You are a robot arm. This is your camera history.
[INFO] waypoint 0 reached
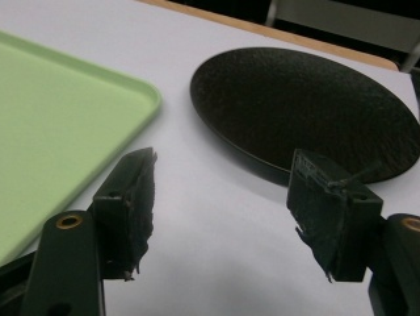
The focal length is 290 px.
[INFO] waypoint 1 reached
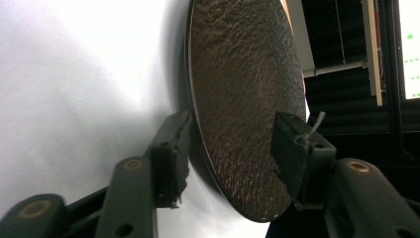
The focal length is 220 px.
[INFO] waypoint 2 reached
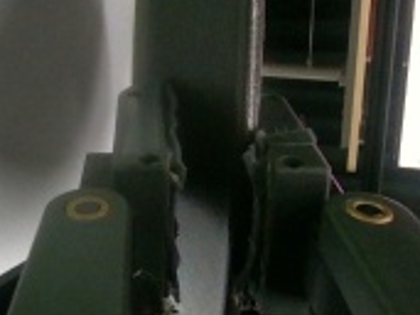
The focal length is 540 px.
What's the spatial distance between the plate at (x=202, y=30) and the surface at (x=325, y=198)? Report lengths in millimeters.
approx. 37 millimeters
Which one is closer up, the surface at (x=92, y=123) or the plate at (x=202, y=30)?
the plate at (x=202, y=30)
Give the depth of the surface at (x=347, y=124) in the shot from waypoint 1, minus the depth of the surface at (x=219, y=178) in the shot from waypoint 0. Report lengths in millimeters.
1612 millimeters
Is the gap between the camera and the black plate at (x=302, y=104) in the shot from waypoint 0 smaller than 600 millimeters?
yep
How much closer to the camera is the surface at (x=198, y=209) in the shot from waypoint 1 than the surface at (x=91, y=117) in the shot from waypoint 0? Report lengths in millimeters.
110 millimeters
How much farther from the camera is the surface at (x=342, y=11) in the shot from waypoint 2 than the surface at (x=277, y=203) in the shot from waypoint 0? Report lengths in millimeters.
1595 millimeters
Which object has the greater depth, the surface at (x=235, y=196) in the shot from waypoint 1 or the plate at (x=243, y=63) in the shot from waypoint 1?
the plate at (x=243, y=63) in the shot from waypoint 1
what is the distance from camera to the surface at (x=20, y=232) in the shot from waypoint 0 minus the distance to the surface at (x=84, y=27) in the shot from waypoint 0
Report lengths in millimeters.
approx. -216 millimeters
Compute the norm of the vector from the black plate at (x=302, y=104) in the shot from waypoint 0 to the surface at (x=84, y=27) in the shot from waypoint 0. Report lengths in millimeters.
approx. 307 millimeters
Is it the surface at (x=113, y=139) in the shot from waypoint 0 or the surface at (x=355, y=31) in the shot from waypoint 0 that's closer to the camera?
the surface at (x=113, y=139) in the shot from waypoint 0
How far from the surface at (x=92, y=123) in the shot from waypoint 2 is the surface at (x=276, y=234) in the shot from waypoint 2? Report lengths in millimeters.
approx. 207 millimeters
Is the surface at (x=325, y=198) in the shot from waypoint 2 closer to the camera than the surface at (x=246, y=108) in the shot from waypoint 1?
yep
